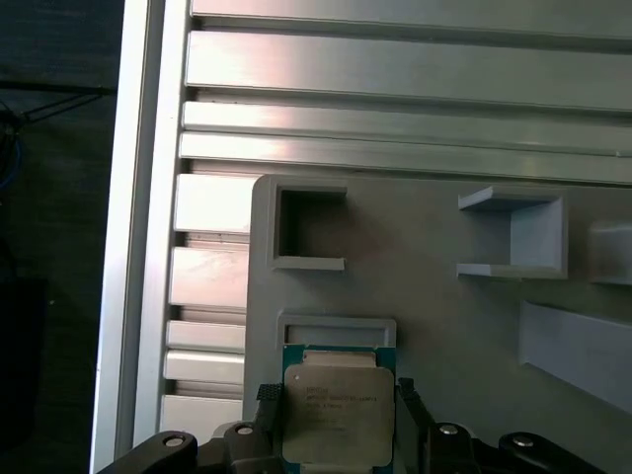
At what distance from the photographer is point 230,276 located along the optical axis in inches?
8.32

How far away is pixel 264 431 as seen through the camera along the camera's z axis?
0.372 ft

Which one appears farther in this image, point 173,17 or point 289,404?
point 173,17

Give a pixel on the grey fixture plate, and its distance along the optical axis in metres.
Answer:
(444, 297), 0.201 metres

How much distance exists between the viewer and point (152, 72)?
0.217 m

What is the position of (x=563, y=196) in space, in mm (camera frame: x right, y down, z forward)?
(105, -19, 163)

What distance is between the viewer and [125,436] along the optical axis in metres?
0.211

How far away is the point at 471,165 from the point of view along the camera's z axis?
211 millimetres

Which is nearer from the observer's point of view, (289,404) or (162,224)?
(289,404)

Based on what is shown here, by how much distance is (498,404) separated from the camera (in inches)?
7.86

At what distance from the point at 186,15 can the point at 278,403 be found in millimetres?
207

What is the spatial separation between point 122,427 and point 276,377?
0.298 feet

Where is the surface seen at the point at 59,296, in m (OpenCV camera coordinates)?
(-0.701, 0.153, 1.069)

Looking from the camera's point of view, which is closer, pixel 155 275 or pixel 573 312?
pixel 573 312

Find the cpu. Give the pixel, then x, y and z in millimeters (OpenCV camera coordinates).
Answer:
(338, 420), at (9, 68, 149)

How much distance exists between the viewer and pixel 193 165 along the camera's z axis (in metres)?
0.217

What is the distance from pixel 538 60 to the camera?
8.33 inches

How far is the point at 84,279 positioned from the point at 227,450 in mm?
1150

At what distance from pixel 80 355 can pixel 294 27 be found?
1135 millimetres
